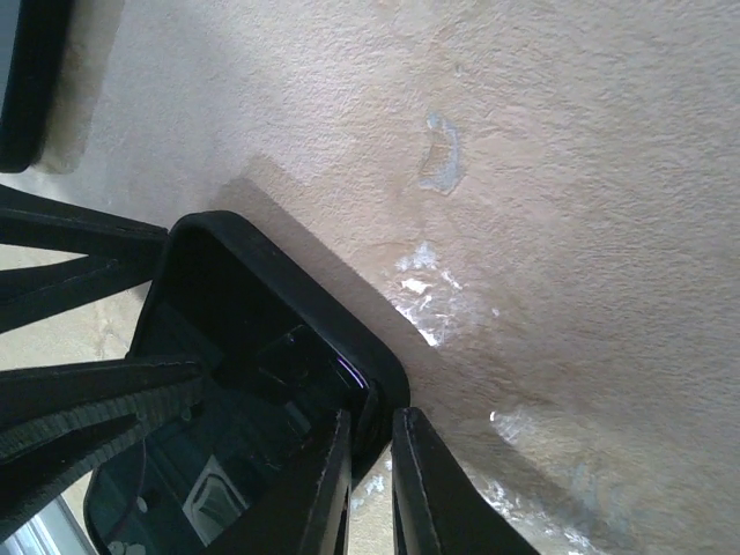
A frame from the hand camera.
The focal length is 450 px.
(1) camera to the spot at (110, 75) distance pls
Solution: Roughly 0.139 m.
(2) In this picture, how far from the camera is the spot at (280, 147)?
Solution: That's 0.108 m.
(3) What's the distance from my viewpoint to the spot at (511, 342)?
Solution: Approximately 0.086 m.
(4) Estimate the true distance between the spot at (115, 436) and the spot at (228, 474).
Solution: Approximately 0.029 m.
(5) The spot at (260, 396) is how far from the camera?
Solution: 0.107 m.
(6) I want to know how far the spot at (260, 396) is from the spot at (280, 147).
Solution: It comes to 0.059 m.
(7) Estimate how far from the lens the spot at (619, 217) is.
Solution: It's about 0.073 m away.
